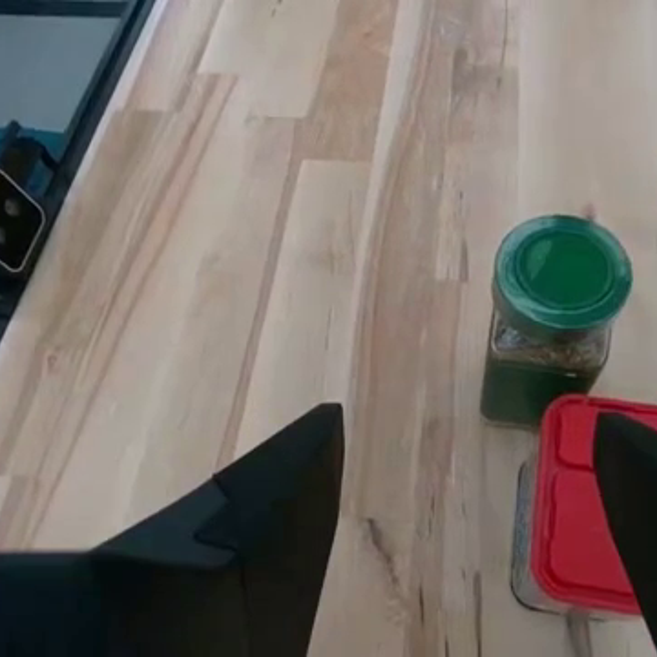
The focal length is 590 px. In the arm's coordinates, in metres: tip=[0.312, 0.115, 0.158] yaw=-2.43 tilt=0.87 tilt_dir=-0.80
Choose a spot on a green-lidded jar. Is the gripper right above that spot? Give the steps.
Green-lidded jar: pixel (563, 281)
Spot straight below the gripper: (471, 563)
Error right in the picture ≈ 0.032 m
Error up in the picture ≈ 0.071 m
Picture right, in the arm's axes = (cos(yaw), sin(yaw)) = (cos(-2.43), sin(-2.43)) = (-0.757, -0.653)
Picture up, in the arm's axes = (-sin(yaw), cos(yaw)) = (0.653, -0.757)
Move = error right × picture right + error up × picture up = 0.032 × (-0.757, -0.653) + 0.071 × (0.653, -0.757) = (0.022, -0.075) m
Target = tip + move = (0.312, 0.115) + (0.022, -0.075) = (0.334, 0.040) m
Distance to move = √(0.022² + (-0.075)²) = 0.078 m
Lined up (within 0.02 m)? 0.078 ≥ 0.02, so no
